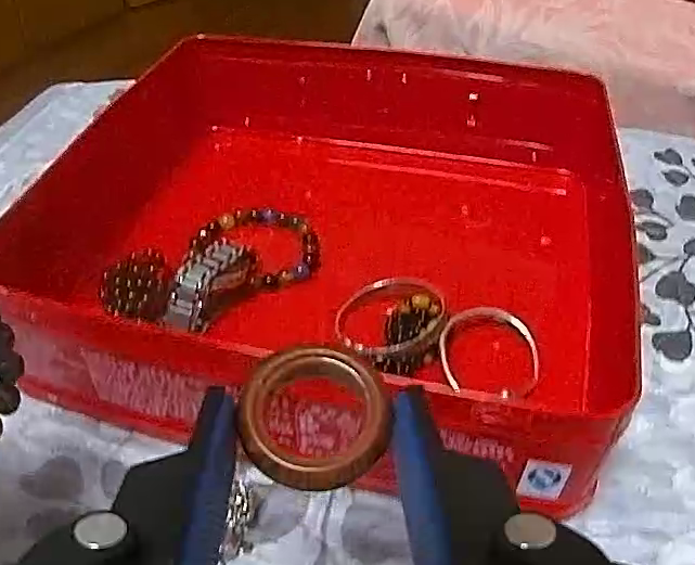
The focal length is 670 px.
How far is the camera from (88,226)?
0.31 meters

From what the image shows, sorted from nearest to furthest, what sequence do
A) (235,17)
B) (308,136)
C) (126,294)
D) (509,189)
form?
(126,294), (509,189), (308,136), (235,17)

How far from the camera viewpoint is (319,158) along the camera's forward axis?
15.48 inches

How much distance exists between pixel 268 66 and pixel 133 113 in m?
0.09

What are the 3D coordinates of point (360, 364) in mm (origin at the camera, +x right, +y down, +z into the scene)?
(2, 16, 125)

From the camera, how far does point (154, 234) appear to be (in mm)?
346

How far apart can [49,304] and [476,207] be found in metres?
0.23

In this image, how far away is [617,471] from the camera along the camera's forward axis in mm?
235

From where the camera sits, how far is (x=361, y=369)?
4.92 inches

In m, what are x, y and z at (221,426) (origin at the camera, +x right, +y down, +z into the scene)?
(-0.021, 0.024, 0.107)

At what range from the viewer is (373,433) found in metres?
0.12

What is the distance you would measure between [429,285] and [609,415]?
128 millimetres

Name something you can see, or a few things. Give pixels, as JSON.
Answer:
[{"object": "brown wooden bangle", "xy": [313, 433]}]

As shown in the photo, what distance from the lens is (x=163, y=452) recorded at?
24.5 centimetres

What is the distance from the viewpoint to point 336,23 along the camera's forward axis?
5.836 ft

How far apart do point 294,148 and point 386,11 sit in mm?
465

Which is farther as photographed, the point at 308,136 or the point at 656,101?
the point at 656,101

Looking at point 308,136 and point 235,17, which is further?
point 235,17
